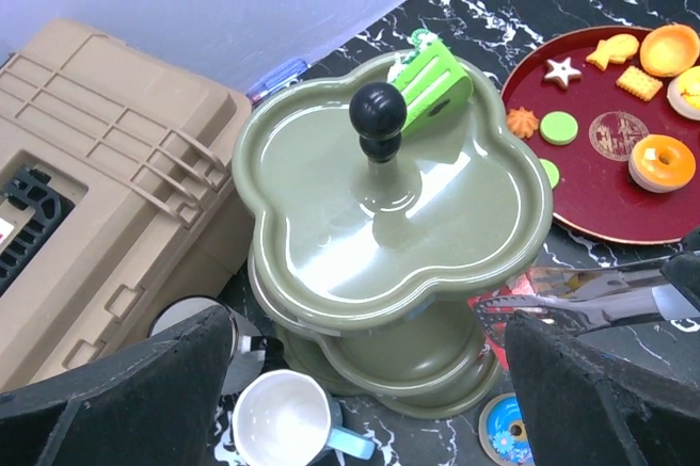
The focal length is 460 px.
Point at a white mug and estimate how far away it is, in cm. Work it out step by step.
Pixel: (286, 418)
Edge pixels: (290, 370), (308, 464)
Size in the image = sqrt((308 - 290)^2 + (464 - 370)^2) = 96 px
True size: about 7.7 cm
Distance = focal length * true size / size in the image = 460 * 7.7 / 96 = 36.9 cm
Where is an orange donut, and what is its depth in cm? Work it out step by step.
Pixel: (663, 162)
Edge pixels: (629, 163), (695, 163)
Size in the image = 695 - 629 = 66 px
True size: about 7.3 cm
Distance = focal length * true size / size in the image = 460 * 7.3 / 66 = 50.9 cm
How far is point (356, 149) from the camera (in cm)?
30.3
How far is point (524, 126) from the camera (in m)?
0.566
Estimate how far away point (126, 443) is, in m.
0.087
